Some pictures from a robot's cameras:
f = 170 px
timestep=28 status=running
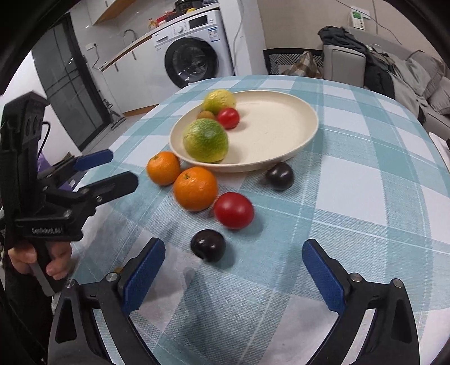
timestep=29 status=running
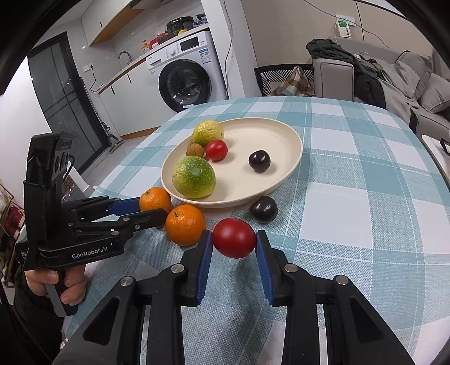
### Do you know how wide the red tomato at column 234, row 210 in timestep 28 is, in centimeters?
The real width of the red tomato at column 234, row 210 in timestep 28 is roughly 3.1 cm.

